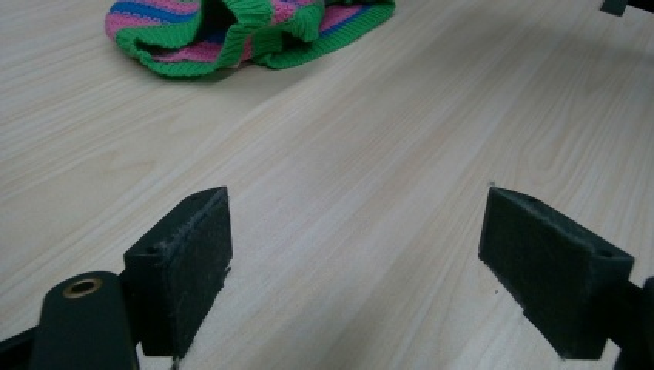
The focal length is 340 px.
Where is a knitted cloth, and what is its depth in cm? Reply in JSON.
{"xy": [188, 37], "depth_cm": 23.1}
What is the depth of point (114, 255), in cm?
14.9
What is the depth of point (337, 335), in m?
0.14
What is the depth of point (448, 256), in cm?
16.1
